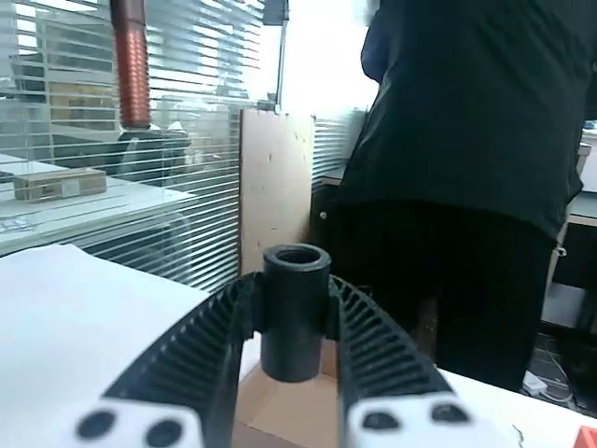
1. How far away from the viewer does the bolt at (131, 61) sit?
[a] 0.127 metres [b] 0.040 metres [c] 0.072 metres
[a] 0.127 metres
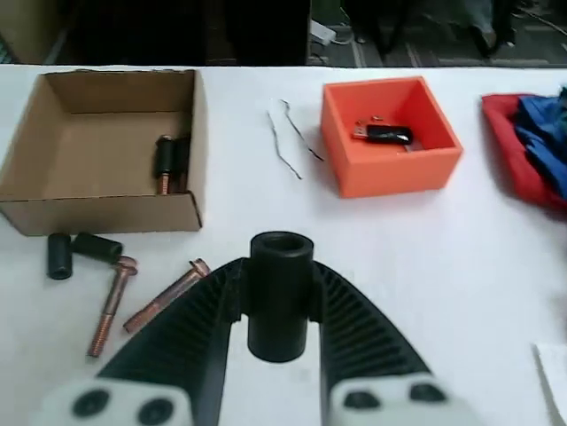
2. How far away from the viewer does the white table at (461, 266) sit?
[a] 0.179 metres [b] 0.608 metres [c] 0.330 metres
[c] 0.330 metres
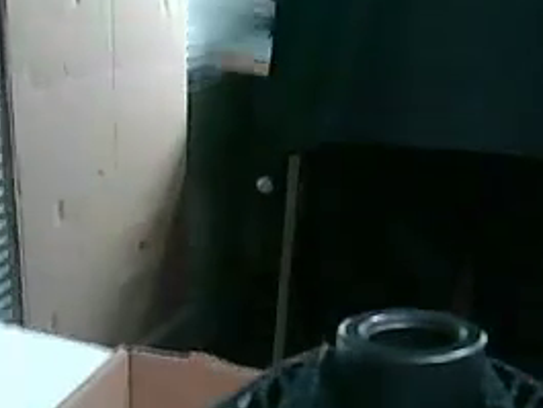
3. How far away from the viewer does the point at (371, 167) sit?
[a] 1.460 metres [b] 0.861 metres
[b] 0.861 metres
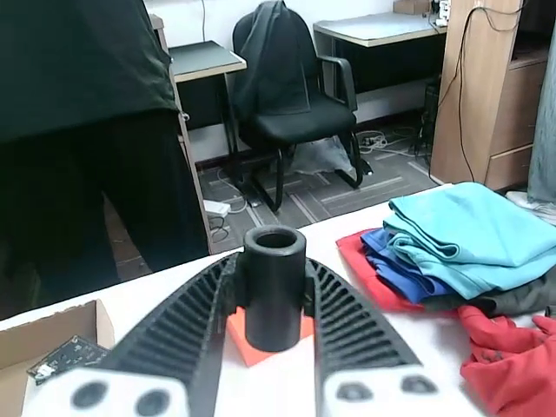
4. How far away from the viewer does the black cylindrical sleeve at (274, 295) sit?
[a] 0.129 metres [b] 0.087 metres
[a] 0.129 metres
